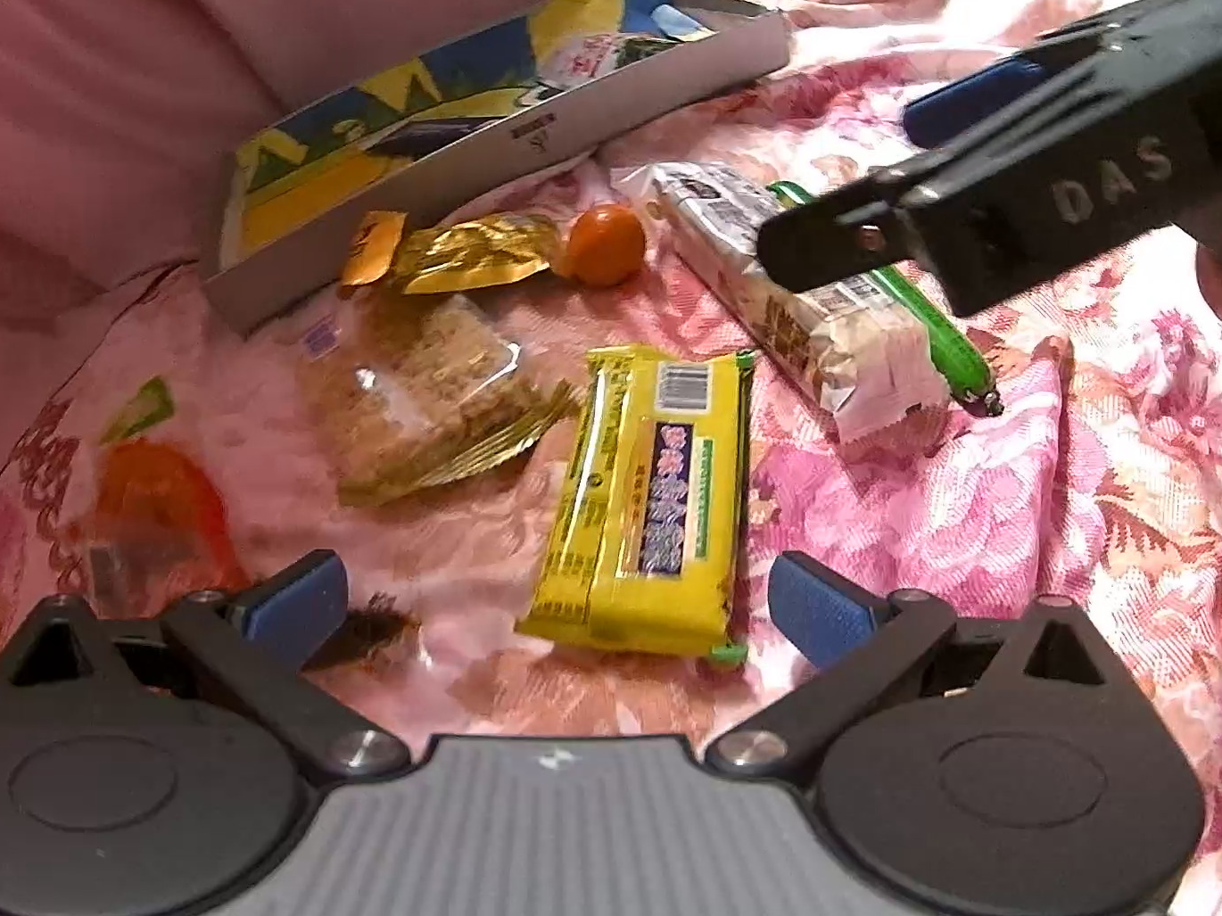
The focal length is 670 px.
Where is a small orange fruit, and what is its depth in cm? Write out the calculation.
Pixel: (606, 245)
Edges: (599, 287), (611, 203)
Size in pixels = √((611 − 599)² + (287 − 203)²) = 85 px
True size ≈ 3.5 cm
Depth = focal length × true size ÷ size in pixels = 670 × 3.5 ÷ 85 = 27.6 cm
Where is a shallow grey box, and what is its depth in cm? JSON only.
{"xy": [576, 120], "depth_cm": 31.3}
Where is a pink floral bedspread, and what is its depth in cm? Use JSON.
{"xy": [1116, 483], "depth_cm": 14.7}
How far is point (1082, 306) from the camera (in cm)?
20.2
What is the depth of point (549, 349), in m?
0.244
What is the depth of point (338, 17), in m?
0.485
